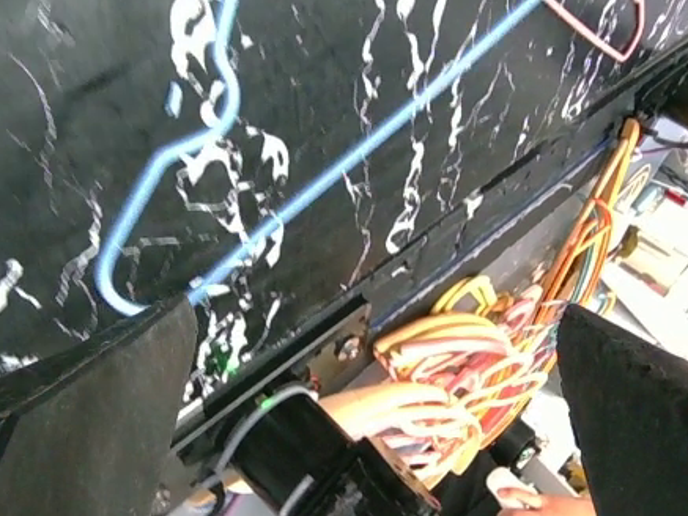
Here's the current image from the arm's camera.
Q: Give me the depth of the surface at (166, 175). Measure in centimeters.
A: Somewhere near 22.2 centimetres.
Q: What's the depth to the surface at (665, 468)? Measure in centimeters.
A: I'd estimate 9.1 centimetres.
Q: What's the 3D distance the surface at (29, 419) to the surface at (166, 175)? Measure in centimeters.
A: Best guess: 14.8 centimetres.
